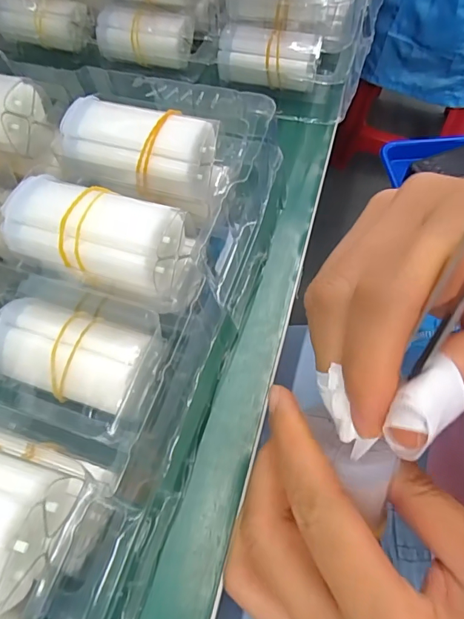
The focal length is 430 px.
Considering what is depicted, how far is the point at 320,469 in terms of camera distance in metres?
0.138

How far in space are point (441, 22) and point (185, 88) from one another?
2.918 feet

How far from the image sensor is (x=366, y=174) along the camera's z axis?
1196mm

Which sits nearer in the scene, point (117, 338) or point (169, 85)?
point (117, 338)

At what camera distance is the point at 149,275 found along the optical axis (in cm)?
15.3

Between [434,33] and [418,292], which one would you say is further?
[434,33]

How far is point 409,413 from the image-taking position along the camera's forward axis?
0.111 meters

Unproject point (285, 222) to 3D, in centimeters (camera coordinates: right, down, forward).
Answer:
(3.1, -5.1, 24.6)

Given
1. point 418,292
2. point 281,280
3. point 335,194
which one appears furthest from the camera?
point 335,194

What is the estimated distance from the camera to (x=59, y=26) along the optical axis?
309 mm

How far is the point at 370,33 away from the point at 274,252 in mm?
237

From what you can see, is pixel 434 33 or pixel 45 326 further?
pixel 434 33

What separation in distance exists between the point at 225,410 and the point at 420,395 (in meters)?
0.102

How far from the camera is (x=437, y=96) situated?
0.949 metres

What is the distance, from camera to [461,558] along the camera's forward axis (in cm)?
14.2

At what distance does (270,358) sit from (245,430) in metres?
0.036

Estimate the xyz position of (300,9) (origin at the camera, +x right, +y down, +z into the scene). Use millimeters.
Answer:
(45, -195, 266)

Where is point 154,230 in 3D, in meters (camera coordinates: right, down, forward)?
(-0.028, -0.029, 0.155)

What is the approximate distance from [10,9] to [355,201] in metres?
1.054

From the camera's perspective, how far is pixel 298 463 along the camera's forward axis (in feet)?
0.462

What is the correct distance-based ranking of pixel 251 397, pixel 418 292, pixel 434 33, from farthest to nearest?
pixel 434 33 > pixel 251 397 > pixel 418 292

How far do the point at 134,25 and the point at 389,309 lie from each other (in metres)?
0.295

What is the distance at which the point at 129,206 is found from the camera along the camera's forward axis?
0.160 m
